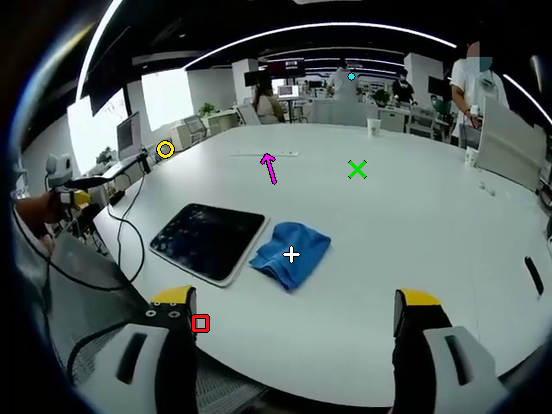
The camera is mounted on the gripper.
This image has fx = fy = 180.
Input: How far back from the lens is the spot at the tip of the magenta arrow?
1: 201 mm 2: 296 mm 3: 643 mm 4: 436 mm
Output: 3
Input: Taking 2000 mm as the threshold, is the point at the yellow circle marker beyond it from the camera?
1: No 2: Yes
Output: 2
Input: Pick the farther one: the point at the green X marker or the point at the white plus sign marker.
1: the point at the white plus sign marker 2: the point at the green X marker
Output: 2
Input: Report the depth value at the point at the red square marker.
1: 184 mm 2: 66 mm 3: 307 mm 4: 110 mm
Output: 1
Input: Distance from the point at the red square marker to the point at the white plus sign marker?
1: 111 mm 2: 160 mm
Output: 2
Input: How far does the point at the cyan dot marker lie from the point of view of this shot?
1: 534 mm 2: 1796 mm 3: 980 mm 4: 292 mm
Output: 2
